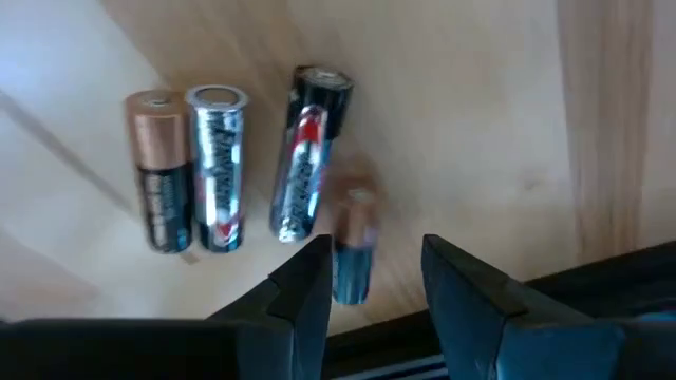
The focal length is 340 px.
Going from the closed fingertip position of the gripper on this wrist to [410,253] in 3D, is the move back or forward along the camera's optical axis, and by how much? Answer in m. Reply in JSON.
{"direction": "forward", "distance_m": 0.019}

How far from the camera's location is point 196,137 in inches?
3.25

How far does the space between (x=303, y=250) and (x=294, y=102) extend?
1.50 inches

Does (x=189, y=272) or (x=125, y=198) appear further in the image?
(x=189, y=272)

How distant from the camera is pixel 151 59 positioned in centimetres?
8.2

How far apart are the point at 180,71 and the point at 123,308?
117 millimetres

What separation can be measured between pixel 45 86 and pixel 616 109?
14.9 cm

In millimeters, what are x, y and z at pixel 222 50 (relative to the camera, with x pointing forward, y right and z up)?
(81, -28, 34)

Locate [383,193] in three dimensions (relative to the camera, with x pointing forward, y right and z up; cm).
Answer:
(11.0, 1.3, 0.0)

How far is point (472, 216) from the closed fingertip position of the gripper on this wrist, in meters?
0.037

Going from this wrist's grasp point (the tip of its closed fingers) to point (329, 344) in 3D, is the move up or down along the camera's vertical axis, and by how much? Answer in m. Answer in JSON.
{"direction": "down", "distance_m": 0.053}

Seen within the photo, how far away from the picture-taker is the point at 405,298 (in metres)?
0.147

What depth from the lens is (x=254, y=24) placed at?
0.254 feet

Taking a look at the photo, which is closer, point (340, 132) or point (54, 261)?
point (340, 132)

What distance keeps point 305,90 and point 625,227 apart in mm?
124

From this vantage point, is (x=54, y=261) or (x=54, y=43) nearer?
(x=54, y=43)

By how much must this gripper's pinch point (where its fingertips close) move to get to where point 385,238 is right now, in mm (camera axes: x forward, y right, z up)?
(14, 5, 3)

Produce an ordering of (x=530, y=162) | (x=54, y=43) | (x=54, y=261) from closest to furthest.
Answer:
(x=54, y=43), (x=530, y=162), (x=54, y=261)

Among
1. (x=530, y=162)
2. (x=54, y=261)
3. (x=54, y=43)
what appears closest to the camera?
(x=54, y=43)

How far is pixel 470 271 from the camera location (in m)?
0.078

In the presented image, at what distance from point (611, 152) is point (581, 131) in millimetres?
14

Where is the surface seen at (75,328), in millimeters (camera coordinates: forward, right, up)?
(35, -27, -14)

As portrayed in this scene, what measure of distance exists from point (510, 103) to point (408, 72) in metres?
0.030

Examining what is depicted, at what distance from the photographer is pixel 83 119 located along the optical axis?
91 millimetres

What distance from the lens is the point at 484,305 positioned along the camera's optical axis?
0.218 ft

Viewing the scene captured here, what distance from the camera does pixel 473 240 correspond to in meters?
0.124

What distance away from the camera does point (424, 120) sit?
0.307 feet
